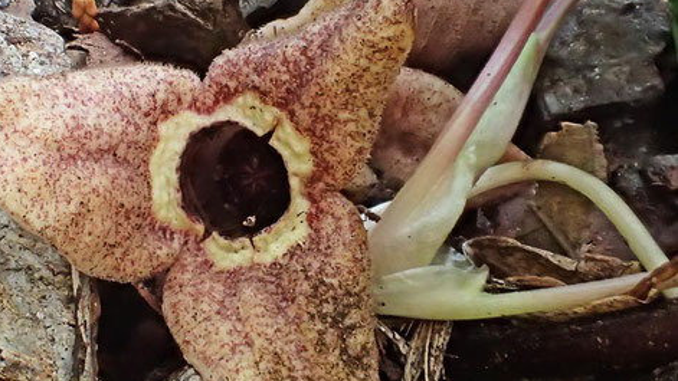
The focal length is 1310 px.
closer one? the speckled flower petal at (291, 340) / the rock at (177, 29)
the speckled flower petal
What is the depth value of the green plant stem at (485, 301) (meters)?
0.139 m
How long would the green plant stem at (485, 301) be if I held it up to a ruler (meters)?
0.029 m
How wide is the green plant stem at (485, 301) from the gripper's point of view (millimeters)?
4 mm
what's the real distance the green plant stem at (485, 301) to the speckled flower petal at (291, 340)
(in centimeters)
2.1 cm
